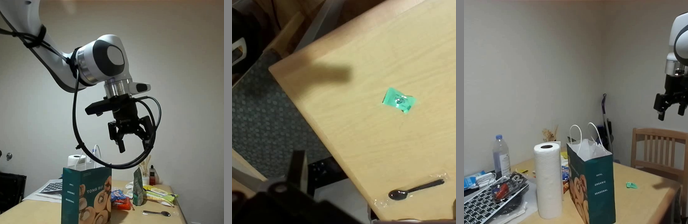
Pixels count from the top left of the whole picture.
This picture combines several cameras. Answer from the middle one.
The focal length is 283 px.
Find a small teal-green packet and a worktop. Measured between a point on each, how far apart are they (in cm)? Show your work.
Small teal-green packet: at (399, 100), depth ~ 55.3 cm
Worktop: at (442, 128), depth ~ 58.4 cm
Offset in the image plane ~ 11.0 cm
Depth offset = 58.4 - 55.3 = 3.1 cm
Distance = sqrt(offset in the image plane**2 + depth offset**2) = sqrt(11.0**2 + 3.1**2) = 11.4 cm
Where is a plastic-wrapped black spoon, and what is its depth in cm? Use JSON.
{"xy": [419, 188], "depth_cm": 68.5}
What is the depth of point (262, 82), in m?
0.895
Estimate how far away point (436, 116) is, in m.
0.568
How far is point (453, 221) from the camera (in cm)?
72.1
